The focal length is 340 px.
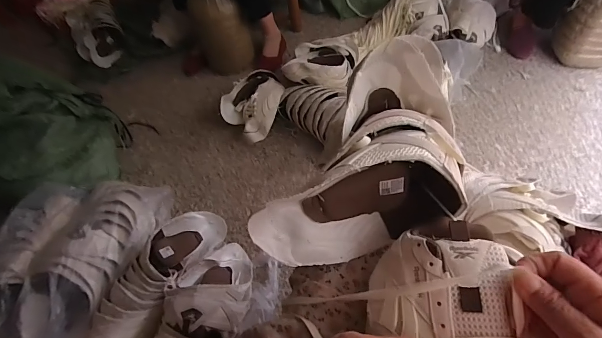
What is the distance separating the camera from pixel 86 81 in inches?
53.41

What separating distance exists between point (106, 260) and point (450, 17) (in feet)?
4.53

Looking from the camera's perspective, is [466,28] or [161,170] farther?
[466,28]

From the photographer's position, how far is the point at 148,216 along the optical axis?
848mm

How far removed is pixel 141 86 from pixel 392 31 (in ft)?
3.31

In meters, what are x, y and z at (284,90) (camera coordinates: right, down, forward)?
(-0.052, -0.258, 1.116)

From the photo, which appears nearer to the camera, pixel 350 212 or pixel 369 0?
pixel 350 212

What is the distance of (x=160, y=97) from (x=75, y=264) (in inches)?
29.41

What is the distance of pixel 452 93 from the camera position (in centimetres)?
114.8

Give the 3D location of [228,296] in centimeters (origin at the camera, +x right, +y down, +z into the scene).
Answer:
(-14.8, 26.0, 69.7)

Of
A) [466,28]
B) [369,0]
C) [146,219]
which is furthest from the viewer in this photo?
[369,0]

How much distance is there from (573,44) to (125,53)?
1.71 metres

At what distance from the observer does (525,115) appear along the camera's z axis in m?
1.07

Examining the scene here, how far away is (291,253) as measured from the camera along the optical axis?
1.181 ft

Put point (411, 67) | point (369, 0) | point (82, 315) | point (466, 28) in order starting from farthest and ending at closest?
point (369, 0)
point (466, 28)
point (82, 315)
point (411, 67)

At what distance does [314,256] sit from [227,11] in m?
1.09

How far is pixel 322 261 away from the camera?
366 millimetres

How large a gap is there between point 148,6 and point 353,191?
1.60 metres

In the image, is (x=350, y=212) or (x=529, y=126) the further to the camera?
(x=529, y=126)

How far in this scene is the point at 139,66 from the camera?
1.43 meters

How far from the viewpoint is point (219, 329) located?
65.8cm

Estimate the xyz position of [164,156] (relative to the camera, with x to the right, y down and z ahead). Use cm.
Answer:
(-44.0, -4.1, 110.0)

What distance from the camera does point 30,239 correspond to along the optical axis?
768 mm
